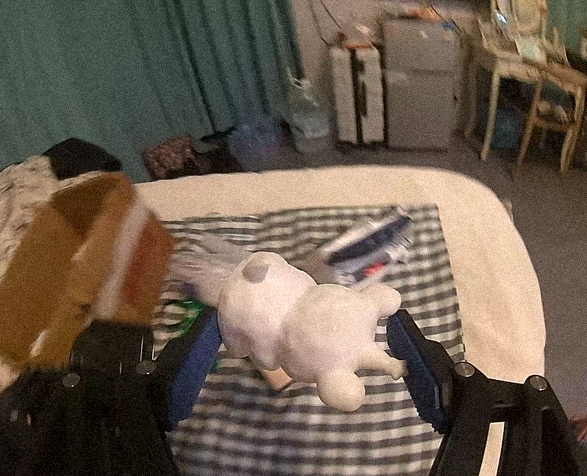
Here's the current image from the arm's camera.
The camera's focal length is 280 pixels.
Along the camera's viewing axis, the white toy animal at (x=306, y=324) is 0.102 meters out.
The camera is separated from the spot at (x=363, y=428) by 0.206 meters.
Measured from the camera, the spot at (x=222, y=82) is 1.850 meters away.
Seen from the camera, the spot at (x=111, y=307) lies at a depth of 0.248 meters.
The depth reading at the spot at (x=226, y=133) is 2.167 meters.
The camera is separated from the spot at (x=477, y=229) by 0.319 meters.
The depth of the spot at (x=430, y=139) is 1.458 meters.
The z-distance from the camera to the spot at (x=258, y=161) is 1.683 meters.
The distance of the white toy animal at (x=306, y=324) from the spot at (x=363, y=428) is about 0.184 meters.
